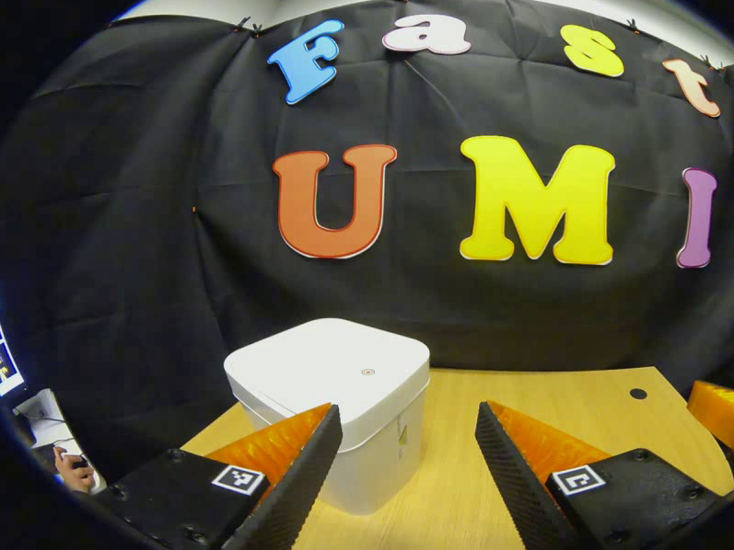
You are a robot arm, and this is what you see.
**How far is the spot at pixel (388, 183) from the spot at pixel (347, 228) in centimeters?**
The Euclidean distance from the spot at pixel (388, 183) to the spot at pixel (347, 228) measures 13.9 cm.

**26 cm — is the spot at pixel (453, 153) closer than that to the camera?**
No.

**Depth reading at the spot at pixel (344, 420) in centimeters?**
Relative to the camera, the spot at pixel (344, 420) sits at a depth of 20.8 cm.

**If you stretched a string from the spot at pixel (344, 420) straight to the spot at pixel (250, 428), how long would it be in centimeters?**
The spot at pixel (344, 420) and the spot at pixel (250, 428) are 43.3 cm apart.

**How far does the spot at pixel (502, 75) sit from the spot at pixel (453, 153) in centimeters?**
From the spot at pixel (453, 153) to the spot at pixel (502, 75) it is 27.1 cm.

